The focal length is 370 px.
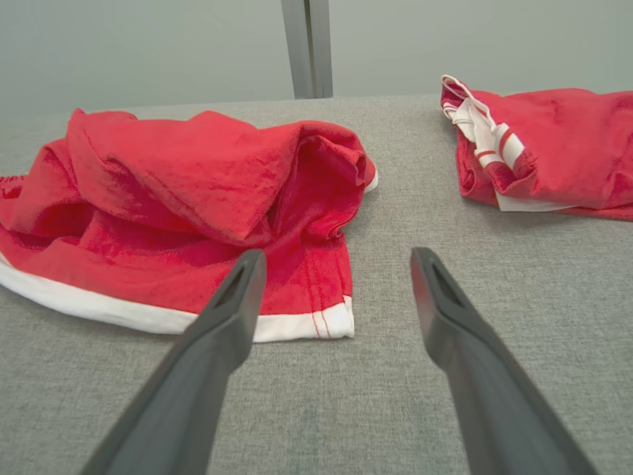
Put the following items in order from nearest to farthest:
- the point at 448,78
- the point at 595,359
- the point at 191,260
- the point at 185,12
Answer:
the point at 595,359
the point at 191,260
the point at 448,78
the point at 185,12

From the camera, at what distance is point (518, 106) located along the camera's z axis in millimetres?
284

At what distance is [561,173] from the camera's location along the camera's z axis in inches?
7.91

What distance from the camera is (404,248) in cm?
22.1

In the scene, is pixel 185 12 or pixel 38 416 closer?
pixel 38 416

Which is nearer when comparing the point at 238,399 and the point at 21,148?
the point at 238,399

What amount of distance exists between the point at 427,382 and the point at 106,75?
79.2 cm

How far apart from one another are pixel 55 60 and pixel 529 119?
0.81 meters

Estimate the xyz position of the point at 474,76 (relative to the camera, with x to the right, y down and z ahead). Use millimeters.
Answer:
(289, -294, 651)

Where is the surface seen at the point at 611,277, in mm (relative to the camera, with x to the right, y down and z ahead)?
(165, 22, 198)

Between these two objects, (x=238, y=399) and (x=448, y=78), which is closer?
(x=238, y=399)

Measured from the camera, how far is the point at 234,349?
0.275 ft

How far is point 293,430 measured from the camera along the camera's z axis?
15.8 cm

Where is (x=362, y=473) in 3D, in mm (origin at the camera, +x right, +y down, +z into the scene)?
(19, 94, 146)

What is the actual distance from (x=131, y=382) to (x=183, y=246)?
76mm

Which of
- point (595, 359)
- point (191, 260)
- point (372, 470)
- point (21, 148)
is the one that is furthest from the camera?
point (21, 148)

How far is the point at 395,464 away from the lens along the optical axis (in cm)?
14.7

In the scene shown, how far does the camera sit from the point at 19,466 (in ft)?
0.52

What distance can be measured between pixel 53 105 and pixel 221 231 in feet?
2.65

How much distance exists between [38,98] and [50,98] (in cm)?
3.0

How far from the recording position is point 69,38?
2.131ft

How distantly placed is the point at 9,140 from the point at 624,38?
90.0 centimetres

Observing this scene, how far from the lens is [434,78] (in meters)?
0.66
